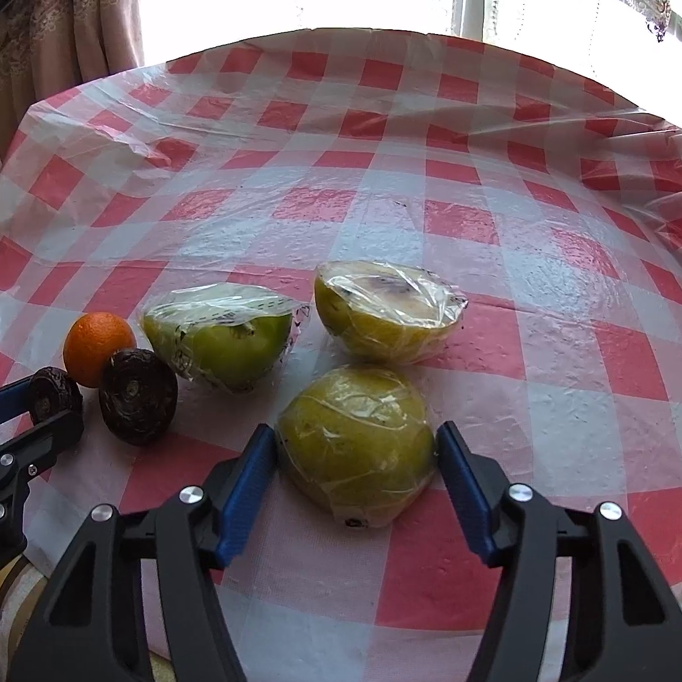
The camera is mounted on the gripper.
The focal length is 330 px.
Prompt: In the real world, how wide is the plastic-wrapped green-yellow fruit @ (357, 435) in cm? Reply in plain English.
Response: To grasp the plastic-wrapped green-yellow fruit @ (357, 435), the gripper must open about 5.4 centimetres.

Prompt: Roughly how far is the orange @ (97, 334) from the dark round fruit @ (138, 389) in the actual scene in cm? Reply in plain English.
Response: The estimated distance from the dark round fruit @ (138, 389) to the orange @ (97, 334) is 3.6 centimetres.

